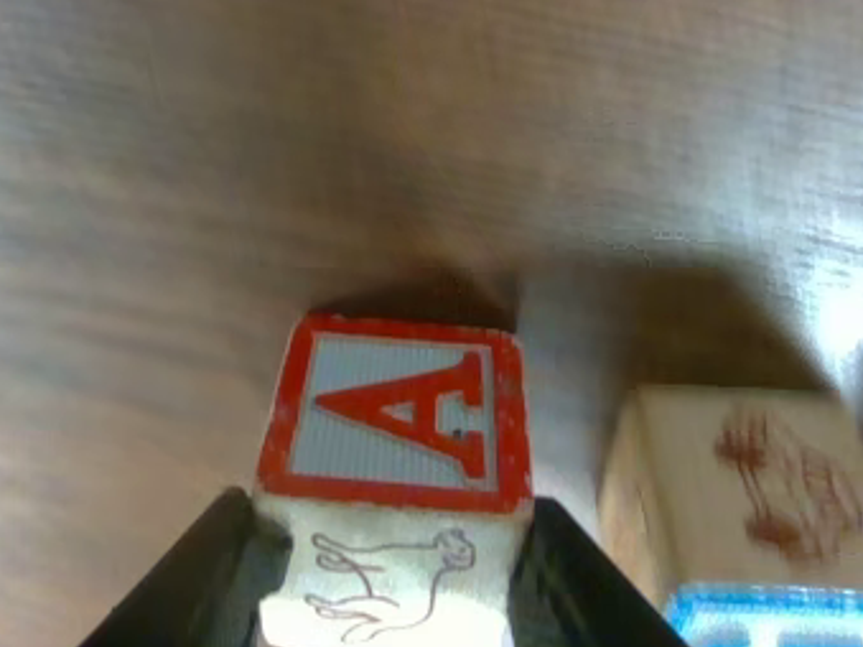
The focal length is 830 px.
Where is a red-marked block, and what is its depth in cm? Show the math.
Location: (395, 487)
Edges: (257, 478), (531, 503)
Span in pixels = sqrt((531 - 257)^2 + (503 - 478)^2) = 275 px
Real span ≈ 2.9 cm
Distance = focal length * real span / span in pixels = 830 * 2.9 / 275 = 8.8 cm
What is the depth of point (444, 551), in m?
0.089
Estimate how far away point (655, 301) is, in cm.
10.5
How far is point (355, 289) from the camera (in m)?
0.107
